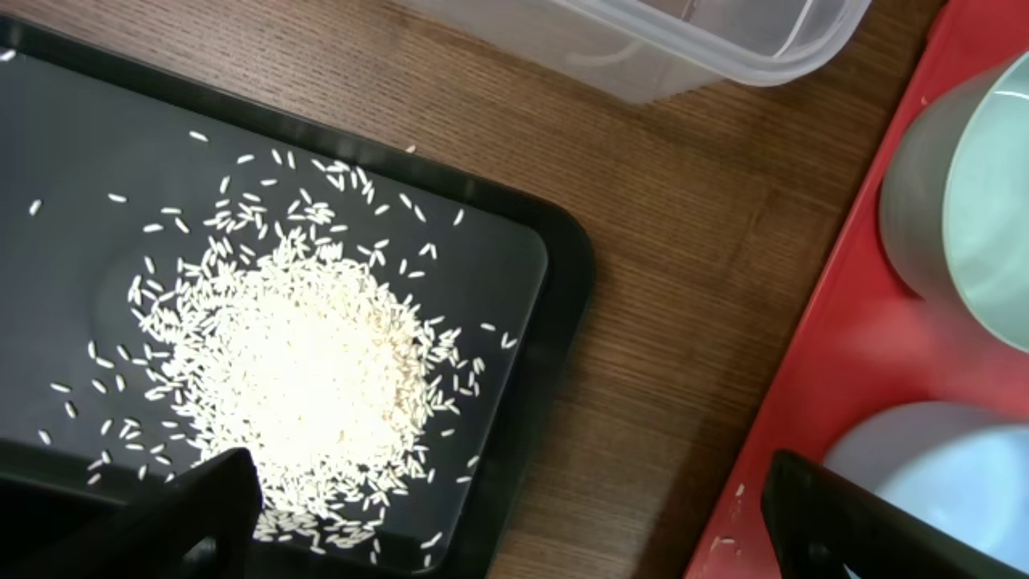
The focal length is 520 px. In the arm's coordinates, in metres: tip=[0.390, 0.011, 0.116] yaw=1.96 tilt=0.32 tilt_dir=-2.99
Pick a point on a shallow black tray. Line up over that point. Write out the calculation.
Shallow black tray: at (552, 266)
Where the gripper would land: (489, 329)
Offset right in the image: about 0.026 m
Offset up in the image: about 0.027 m
Image right, in the arm's axes = (cos(yaw), sin(yaw)) = (cos(1.96), sin(1.96)) = (-0.379, 0.925)
Image up, in the arm's axes = (-sin(yaw), cos(yaw)) = (-0.925, -0.379)
Move = offset right * image right + offset up * image up = 0.026 * (-0.379, 0.925) + 0.027 * (-0.925, -0.379) = (-0.035, 0.014) m
New position = tip + move = (0.390, 0.011) + (-0.035, 0.014) = (0.355, 0.025) m
Distance to move = sqrt((-0.035)^2 + 0.014^2) = 0.038 m
Lined up to begin with (within 0.02 m)? 0.038 >= 0.02, so no
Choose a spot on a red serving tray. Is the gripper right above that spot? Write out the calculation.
Red serving tray: at (885, 353)
Where the gripper would land: (489, 329)
Offset right in the image: about 0.183 m
Offset up in the image: about -0.013 m
Image right, in the arm's axes = (cos(yaw), sin(yaw)) = (cos(1.96), sin(1.96)) = (-0.379, 0.925)
Image up, in the arm's axes = (-sin(yaw), cos(yaw)) = (-0.925, -0.379)
Move = offset right * image right + offset up * image up = 0.183 * (-0.379, 0.925) + (-0.013) * (-0.925, -0.379) = (-0.057, 0.174) m
New position = tip + move = (0.390, 0.011) + (-0.057, 0.174) = (0.333, 0.185) m
Distance to move = sqrt((-0.057)^2 + 0.174^2) = 0.183 m
Lined up (within 0.02 m)? 0.183 >= 0.02, so no
